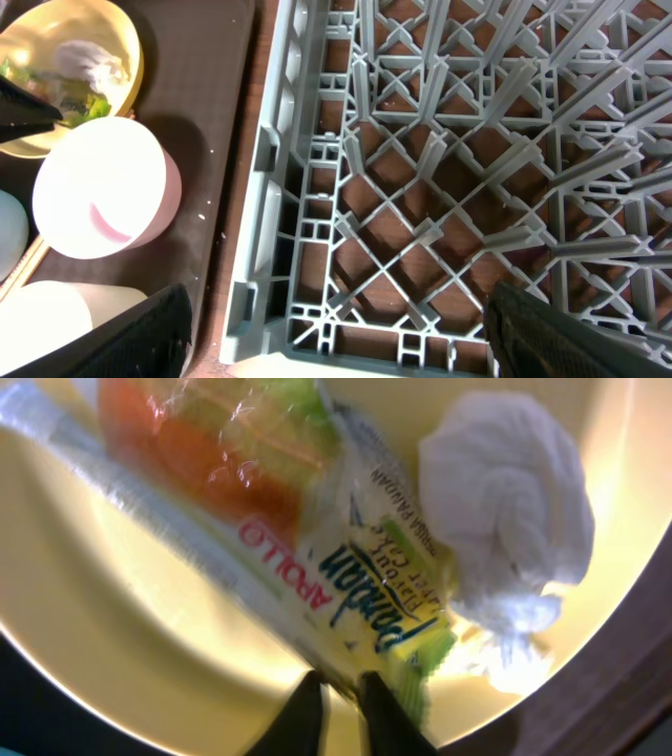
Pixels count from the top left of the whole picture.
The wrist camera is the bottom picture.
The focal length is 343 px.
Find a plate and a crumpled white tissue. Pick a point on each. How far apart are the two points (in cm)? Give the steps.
Plate: pixel (117, 619), depth ≈ 8.9 cm
Crumpled white tissue: pixel (515, 515), depth ≈ 9.3 cm
Gap in the image plane ≈ 11.0 cm
Depth gap = 9.3 − 8.9 = 0.4 cm
Distance = √(gap in the image plane² + depth gap²) = √(11.0² + 0.4²) = 11.0 cm
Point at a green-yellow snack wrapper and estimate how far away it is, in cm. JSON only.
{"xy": [357, 578], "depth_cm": 9.2}
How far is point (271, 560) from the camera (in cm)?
8.3
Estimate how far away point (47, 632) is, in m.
0.077
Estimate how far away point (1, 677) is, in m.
0.092
